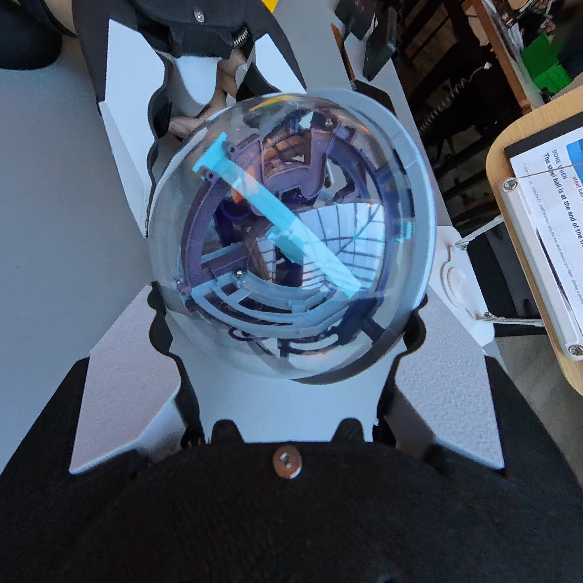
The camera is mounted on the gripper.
**Question:** Answer this for the image: the spot at pixel column 301, row 434 closer to the camera than the spot at pixel column 425, row 235?
A. Yes
B. No
**Answer:** B. No

**Question:** What is the direct line distance between the spot at pixel column 432, row 149 and the spot at pixel column 318, row 312?
A. 278 cm
B. 128 cm
C. 602 cm
**Answer:** A. 278 cm

**Question:** Identify the one closer to the camera: the spot at pixel column 240, row 67 or the spot at pixel column 432, row 149.
A. the spot at pixel column 240, row 67
B. the spot at pixel column 432, row 149
**Answer:** A. the spot at pixel column 240, row 67

**Question:** What distance separates the spot at pixel column 318, row 312 from the camera?
A. 7 cm
B. 10 cm
**Answer:** B. 10 cm

**Question:** What's the distance to the spot at pixel column 555, row 432 from the camera position?
A. 23 cm
B. 49 cm
C. 102 cm
D. 214 cm
**Answer:** D. 214 cm

**Question:** If I'm looking through this camera, how far away is the spot at pixel column 73, row 297?
A. 71 cm
B. 18 cm
C. 35 cm
**Answer:** B. 18 cm

